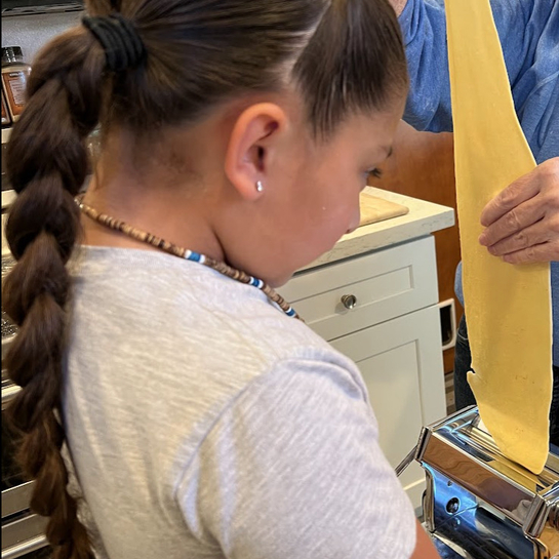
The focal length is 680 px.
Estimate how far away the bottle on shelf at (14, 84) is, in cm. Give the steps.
Endpoints: (16, 45), (15, 120)
Actual span ≈ 15.4 cm
Apparent span = √((16 − 15)² + (120 − 45)²) = 75 px
Depth = focal length × actual span ÷ apparent span = 680 × 15.4 ÷ 75 = 139.6 cm
